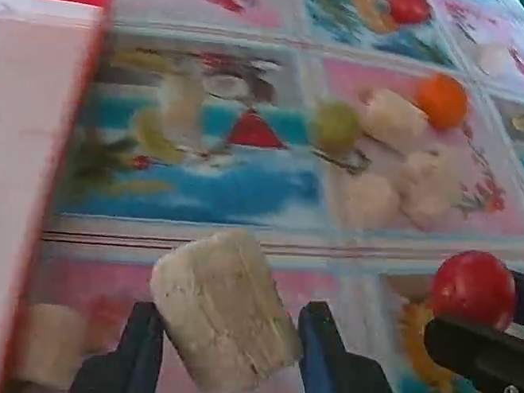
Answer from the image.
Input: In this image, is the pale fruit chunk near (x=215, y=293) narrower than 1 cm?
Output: Nope.
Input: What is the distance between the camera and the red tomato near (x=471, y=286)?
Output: Roughly 14.4 cm.
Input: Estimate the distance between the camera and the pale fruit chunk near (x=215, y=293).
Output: Roughly 10.8 cm.
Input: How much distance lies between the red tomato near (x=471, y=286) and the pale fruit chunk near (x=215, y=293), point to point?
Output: Roughly 9.0 cm.
